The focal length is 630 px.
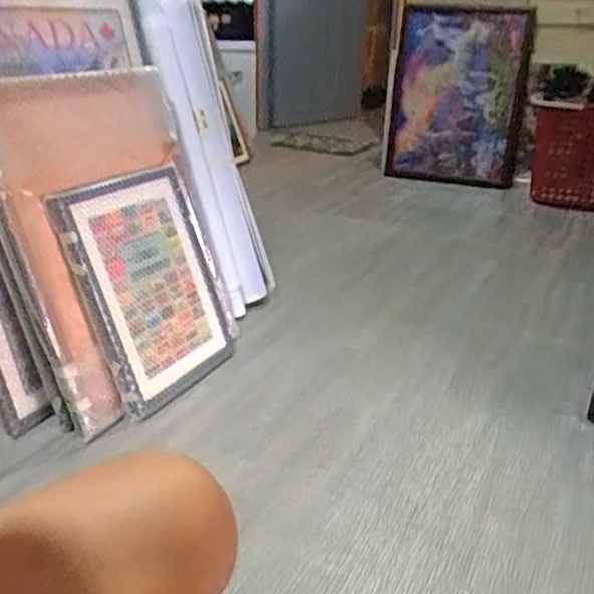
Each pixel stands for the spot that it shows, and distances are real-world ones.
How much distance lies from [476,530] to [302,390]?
506 millimetres

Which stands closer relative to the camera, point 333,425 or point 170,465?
point 170,465

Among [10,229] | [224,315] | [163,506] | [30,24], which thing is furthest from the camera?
[224,315]

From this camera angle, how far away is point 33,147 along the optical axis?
44.58 inches

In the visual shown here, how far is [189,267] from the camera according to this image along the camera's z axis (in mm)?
1374

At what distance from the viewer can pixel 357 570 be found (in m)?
0.892

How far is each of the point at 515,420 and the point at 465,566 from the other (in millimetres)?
428

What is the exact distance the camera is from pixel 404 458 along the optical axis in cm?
112.0

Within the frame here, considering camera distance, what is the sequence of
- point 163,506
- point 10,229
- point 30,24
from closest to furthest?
point 163,506
point 10,229
point 30,24

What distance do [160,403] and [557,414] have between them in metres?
0.791

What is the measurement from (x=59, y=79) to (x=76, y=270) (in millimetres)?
368

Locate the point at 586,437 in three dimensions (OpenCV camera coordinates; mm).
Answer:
(550, 268, 1199)

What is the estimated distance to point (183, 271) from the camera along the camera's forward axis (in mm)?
1356

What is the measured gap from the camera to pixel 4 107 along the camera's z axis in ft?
3.626

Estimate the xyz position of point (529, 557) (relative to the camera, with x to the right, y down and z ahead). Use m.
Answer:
(0.338, 0.379, 0.919)

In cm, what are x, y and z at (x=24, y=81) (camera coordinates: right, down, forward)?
(-48.7, -38.5, 112.7)

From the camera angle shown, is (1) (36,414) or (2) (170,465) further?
(1) (36,414)

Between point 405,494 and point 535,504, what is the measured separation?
20.7 cm

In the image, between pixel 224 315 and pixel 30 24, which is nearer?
pixel 30 24

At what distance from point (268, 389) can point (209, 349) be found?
15.7 cm

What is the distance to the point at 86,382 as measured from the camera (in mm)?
1174

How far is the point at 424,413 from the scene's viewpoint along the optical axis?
1254mm

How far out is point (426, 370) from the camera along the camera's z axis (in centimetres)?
138.8
